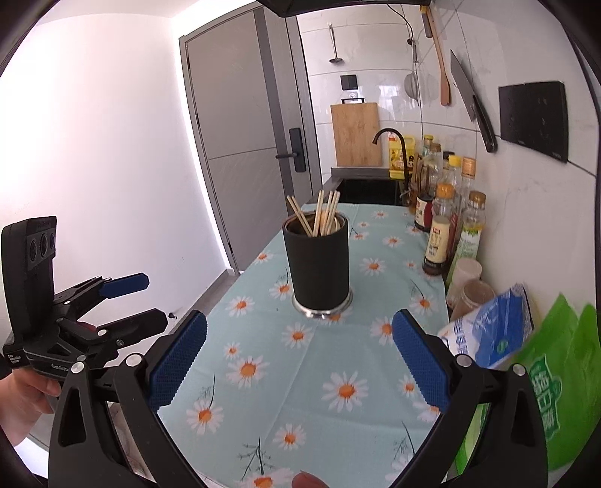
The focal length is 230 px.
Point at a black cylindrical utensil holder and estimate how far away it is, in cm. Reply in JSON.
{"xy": [318, 261], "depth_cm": 35.4}
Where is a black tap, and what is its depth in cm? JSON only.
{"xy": [387, 129], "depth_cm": 90.3}
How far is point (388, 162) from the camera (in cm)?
114.3
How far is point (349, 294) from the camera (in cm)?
43.8
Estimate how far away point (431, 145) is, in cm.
51.4
